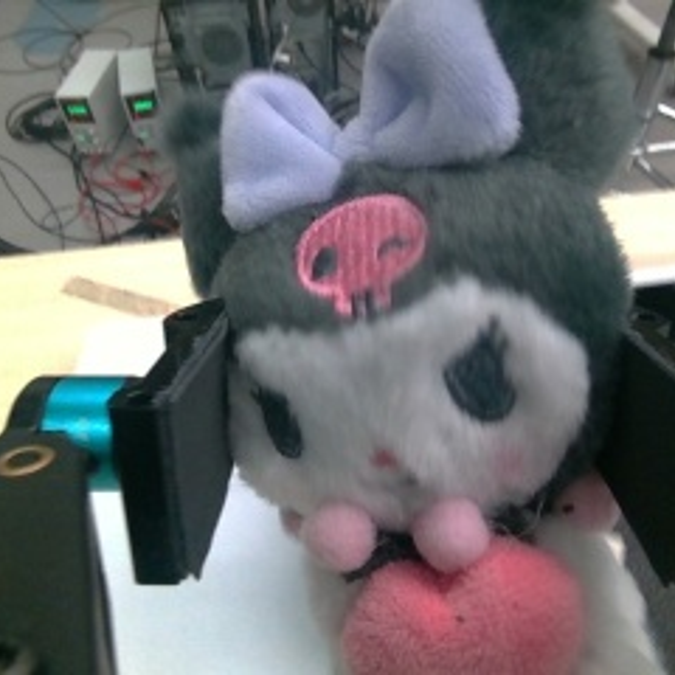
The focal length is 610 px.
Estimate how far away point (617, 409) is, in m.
0.092
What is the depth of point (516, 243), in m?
0.086
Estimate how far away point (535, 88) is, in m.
0.091
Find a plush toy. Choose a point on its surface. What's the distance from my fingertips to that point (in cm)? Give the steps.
Where the fingertips would meet: at (406, 378), depth ≈ 11.4 cm
Plush toy: at (406, 350), depth ≈ 8.5 cm
Ahead = object depth - fingertip depth = 8.5 - 11.4 = -2.9 cm
Right of the fingertips ≈ -0.2 cm
Down from the fingertips ≈ -0.6 cm
Straight-line distance = sqrt(ahead^2 + right^2 + down^2) = sqrt((-2.9)^2 + (-0.2)^2 + (-0.6)^2) = 3.0 cm
